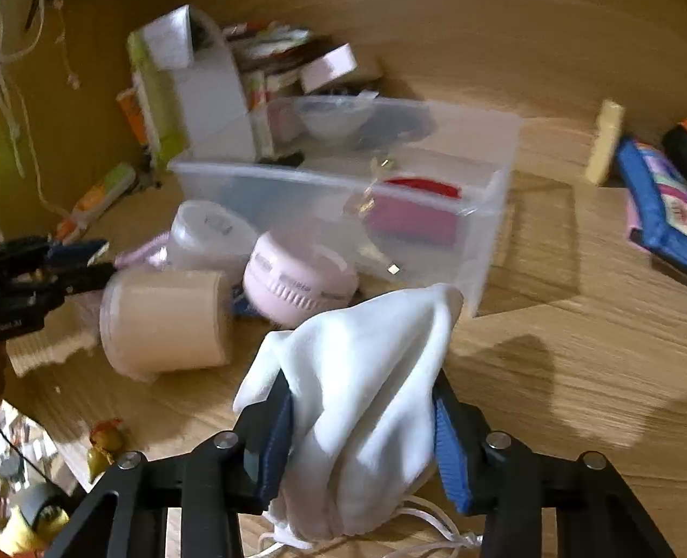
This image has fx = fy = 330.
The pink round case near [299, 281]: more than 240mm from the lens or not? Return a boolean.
false
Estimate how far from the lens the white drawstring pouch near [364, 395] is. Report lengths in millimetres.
approximately 92mm
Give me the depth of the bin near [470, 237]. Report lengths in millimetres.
approximately 156mm
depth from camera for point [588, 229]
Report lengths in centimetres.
approximately 23.9cm
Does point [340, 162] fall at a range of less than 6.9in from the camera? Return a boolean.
false
